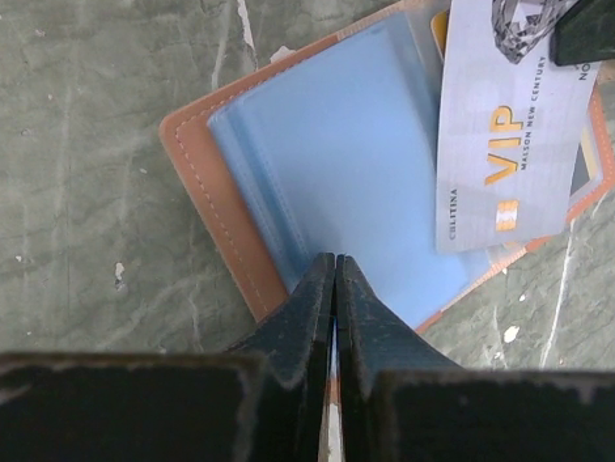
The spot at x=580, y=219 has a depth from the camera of 21.3 centimeters.
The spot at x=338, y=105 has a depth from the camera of 14.4 centimeters.
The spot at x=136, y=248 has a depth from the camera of 13.8 centimeters.
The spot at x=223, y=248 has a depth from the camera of 14.8 centimeters.
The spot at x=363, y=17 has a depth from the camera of 15.3 centimeters.
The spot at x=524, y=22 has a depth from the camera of 14.5 centimeters.
